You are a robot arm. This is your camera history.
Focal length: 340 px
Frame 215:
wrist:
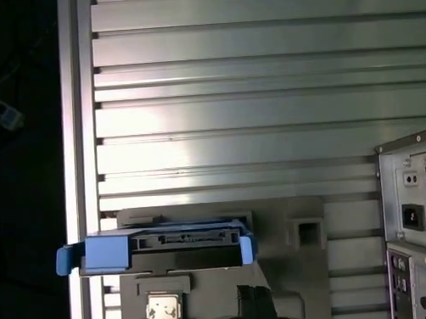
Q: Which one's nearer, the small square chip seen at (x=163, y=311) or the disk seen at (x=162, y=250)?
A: The disk
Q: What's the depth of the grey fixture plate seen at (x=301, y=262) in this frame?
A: 34.3 cm
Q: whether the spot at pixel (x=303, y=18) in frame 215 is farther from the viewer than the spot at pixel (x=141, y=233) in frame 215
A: Yes
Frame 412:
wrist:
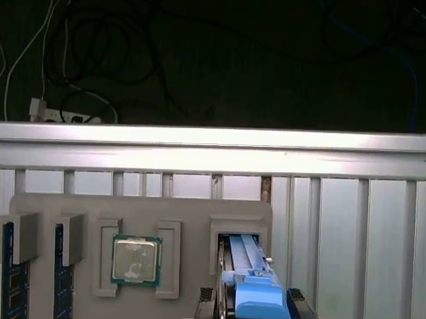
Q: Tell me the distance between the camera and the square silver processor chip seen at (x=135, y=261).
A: 25.0 cm
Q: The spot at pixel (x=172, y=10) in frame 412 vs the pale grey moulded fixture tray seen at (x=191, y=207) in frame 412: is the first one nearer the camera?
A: No
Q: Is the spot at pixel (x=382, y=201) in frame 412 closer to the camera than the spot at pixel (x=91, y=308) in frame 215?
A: Yes
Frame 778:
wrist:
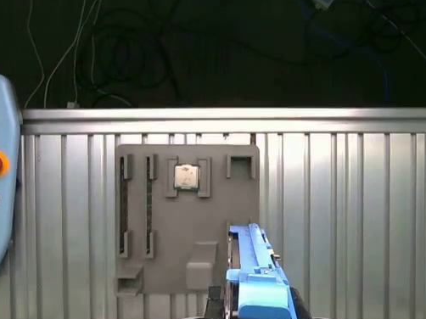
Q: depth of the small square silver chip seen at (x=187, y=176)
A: 47.6 cm
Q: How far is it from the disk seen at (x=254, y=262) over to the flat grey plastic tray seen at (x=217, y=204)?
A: 31.5 cm
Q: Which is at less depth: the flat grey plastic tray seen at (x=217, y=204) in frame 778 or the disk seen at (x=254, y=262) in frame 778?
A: The disk
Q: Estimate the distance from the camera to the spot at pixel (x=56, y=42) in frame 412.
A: 114.0 cm
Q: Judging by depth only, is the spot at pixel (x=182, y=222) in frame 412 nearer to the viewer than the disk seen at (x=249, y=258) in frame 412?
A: No
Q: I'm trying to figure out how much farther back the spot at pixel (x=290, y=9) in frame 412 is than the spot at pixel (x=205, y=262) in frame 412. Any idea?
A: 84.0 cm
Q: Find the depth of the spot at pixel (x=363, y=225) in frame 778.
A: 48.2 cm
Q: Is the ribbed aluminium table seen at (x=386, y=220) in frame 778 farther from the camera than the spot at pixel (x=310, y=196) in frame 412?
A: Yes
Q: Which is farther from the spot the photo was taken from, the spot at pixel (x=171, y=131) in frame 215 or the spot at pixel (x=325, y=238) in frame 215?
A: The spot at pixel (x=171, y=131) in frame 215
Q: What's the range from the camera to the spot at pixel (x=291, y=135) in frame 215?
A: 36.2 cm
